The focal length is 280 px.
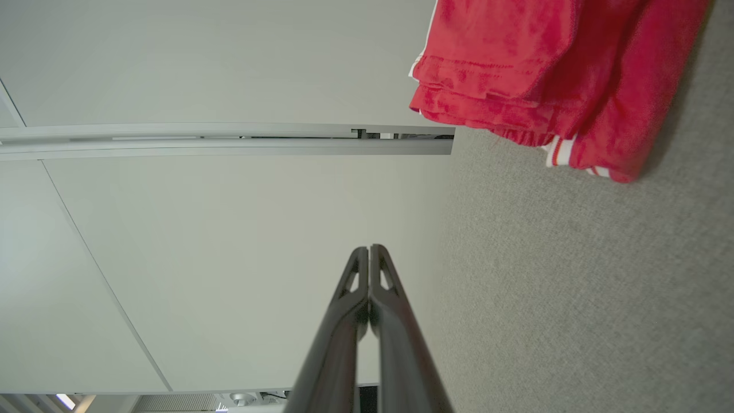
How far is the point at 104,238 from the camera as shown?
70.6 centimetres

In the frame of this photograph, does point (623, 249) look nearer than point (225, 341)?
Yes

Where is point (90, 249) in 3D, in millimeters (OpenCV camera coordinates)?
(-720, 53, 718)

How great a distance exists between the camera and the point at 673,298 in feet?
0.369

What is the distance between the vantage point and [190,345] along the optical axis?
94.4cm

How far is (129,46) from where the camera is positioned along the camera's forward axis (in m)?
0.514

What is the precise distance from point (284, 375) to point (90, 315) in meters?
0.655

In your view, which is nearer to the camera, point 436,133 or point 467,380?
point 467,380

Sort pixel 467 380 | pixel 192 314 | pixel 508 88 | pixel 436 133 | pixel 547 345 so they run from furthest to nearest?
pixel 192 314, pixel 436 133, pixel 467 380, pixel 547 345, pixel 508 88

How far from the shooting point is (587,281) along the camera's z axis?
0.503 feet

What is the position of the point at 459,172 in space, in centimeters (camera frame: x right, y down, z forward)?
(10.1, -6.1, 30.6)

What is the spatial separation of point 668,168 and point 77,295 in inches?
46.97

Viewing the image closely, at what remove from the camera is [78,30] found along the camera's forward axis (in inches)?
19.11

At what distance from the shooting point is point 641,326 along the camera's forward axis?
0.127 m

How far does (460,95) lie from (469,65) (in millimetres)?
14

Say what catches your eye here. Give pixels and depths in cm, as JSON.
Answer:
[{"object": "panel seams", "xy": [95, 258], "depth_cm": 73.6}, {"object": "garment", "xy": [504, 52], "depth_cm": 12.2}]

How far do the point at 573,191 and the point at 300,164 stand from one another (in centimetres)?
60.3

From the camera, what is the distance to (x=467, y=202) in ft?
0.946
